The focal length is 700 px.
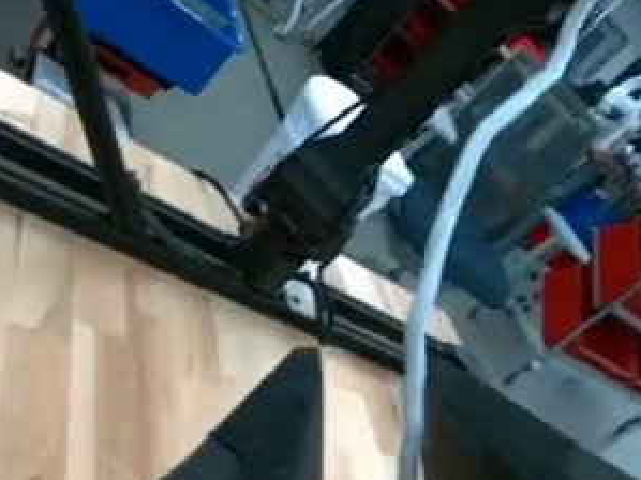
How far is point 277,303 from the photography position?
25.84 inches

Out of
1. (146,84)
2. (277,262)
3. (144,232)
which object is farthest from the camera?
(146,84)

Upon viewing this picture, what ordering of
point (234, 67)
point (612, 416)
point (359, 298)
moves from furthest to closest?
1. point (612, 416)
2. point (234, 67)
3. point (359, 298)

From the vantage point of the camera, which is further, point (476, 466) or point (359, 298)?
point (359, 298)

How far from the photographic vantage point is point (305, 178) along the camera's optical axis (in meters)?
0.587

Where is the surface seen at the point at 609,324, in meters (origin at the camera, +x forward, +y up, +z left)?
(3.246, -0.397, -1.350)

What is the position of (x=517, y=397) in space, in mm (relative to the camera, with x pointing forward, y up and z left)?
(3108, -709, -884)

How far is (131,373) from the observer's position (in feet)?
1.586

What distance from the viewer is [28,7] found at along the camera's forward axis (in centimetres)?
233.6

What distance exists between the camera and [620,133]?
3.283 m

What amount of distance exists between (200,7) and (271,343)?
1.528 meters

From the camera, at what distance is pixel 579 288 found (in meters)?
3.185

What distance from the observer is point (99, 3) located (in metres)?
1.765

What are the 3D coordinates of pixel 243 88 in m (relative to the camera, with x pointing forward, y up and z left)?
(3.385, 0.731, 0.376)

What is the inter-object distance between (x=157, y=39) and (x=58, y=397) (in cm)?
158.3

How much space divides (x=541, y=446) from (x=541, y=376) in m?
3.623

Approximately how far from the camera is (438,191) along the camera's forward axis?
2.448 meters

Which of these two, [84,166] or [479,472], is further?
[84,166]

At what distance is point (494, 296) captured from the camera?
2.240 metres

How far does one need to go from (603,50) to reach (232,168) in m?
3.063

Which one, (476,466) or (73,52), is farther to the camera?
(73,52)

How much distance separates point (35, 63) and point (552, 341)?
2.415 metres
